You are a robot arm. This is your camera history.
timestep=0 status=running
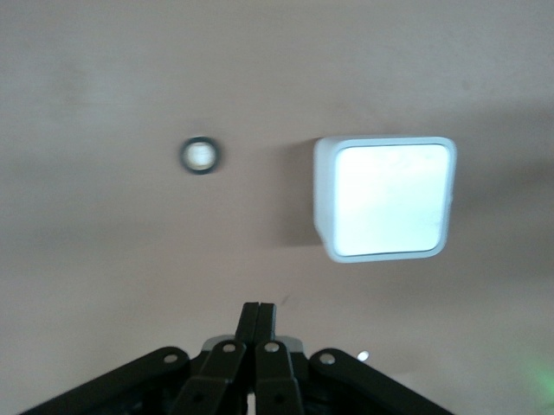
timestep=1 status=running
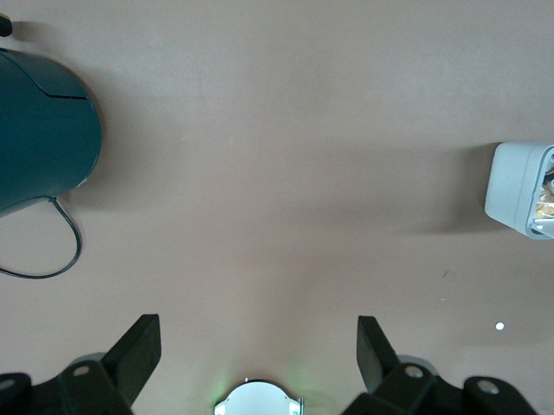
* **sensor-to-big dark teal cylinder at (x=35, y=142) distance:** 40.8 centimeters.
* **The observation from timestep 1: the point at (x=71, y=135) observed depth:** 48.1 centimeters.
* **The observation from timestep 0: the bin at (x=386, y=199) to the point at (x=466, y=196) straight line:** 21.8 centimeters.
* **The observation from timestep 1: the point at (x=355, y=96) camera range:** 57.2 centimeters.
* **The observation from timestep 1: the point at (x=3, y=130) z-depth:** 36.0 centimeters.
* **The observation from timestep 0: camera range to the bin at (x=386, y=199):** 38.3 centimeters.
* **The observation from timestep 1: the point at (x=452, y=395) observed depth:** 10.1 centimeters.
